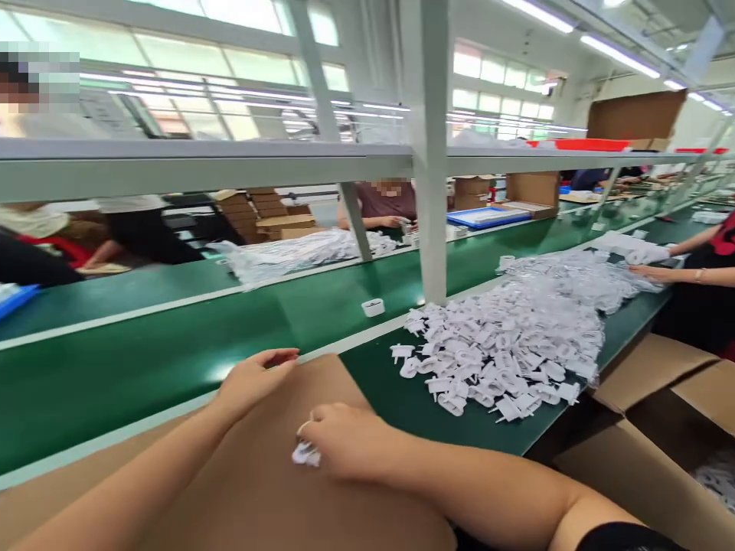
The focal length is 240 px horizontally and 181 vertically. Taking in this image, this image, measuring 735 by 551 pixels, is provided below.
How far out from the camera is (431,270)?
1.625 feet

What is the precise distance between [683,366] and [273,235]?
3.181m

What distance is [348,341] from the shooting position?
0.548 m

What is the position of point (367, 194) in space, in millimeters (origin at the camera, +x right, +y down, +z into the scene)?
(13, -518, 1224)

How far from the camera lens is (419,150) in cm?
35.0

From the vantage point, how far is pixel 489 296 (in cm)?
54.3

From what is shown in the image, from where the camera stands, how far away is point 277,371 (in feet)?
1.410

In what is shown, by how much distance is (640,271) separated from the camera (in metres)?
0.489

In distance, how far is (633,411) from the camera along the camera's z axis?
54.4 centimetres

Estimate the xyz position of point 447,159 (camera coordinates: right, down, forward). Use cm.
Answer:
(12.2, -24.3, 36.1)

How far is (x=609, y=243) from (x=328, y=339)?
1.124 m

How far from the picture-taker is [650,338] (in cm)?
46.2

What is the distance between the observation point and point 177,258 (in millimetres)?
2406

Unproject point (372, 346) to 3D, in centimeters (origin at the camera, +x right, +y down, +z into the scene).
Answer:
(1.3, 19.5, 51.5)

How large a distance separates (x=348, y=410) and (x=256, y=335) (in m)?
0.394

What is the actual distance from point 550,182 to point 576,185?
5.010 feet
